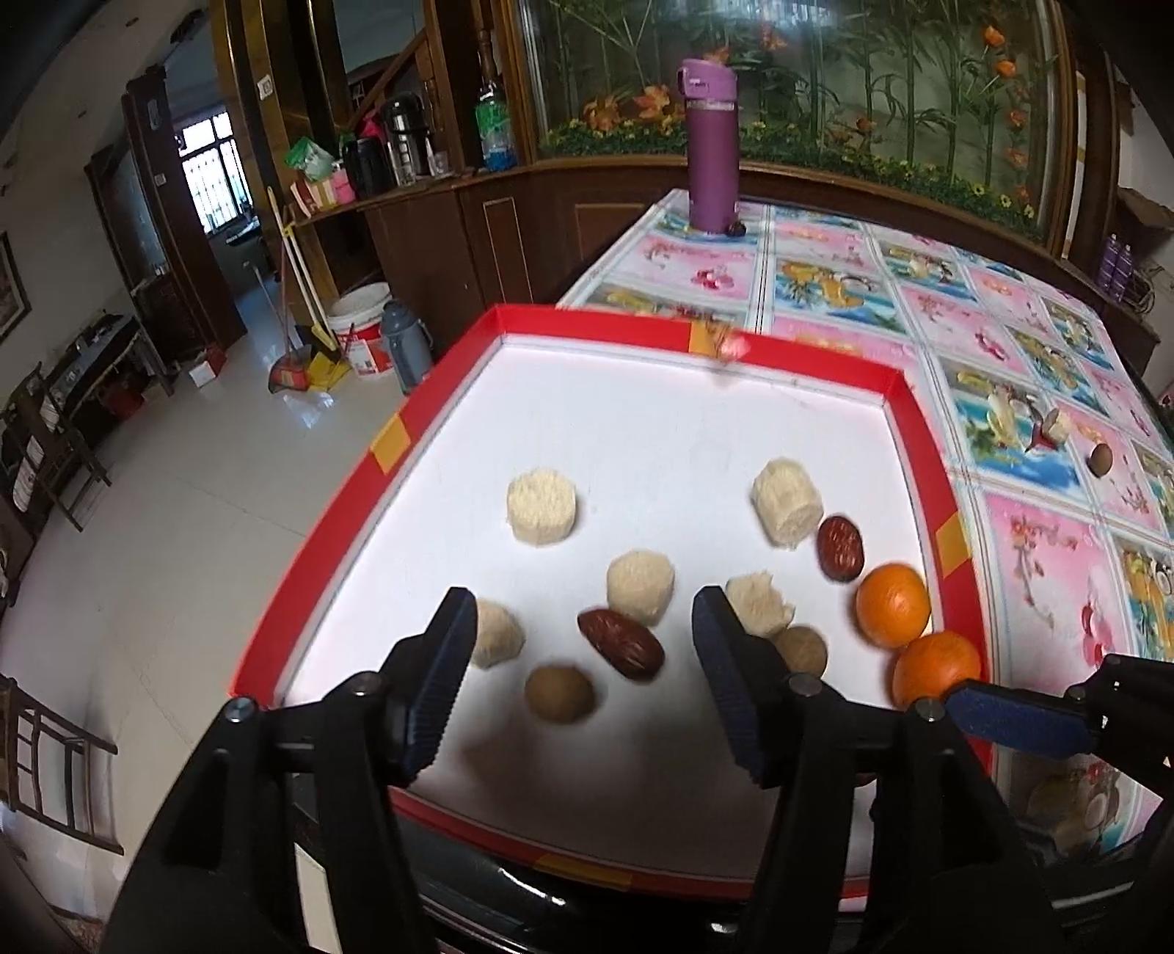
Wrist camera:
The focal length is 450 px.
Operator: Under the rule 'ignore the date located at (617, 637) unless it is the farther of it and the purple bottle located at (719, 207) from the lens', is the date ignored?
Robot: yes
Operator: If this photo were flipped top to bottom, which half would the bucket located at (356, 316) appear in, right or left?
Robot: left
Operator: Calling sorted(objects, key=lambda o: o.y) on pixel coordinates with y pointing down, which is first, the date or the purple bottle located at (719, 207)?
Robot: the purple bottle
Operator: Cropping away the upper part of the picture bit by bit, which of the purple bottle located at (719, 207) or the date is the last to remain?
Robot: the date
